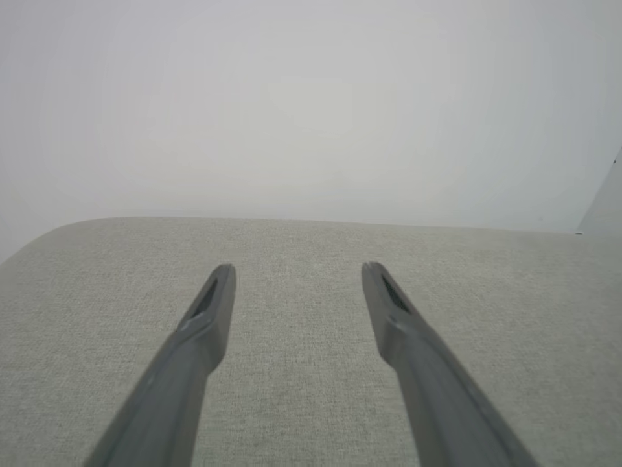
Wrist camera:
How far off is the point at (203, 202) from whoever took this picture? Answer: ~24.2 inches
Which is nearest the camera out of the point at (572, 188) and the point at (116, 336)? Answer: The point at (116, 336)
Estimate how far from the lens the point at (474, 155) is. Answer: ~24.9 inches
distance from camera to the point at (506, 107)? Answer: ~23.3 inches
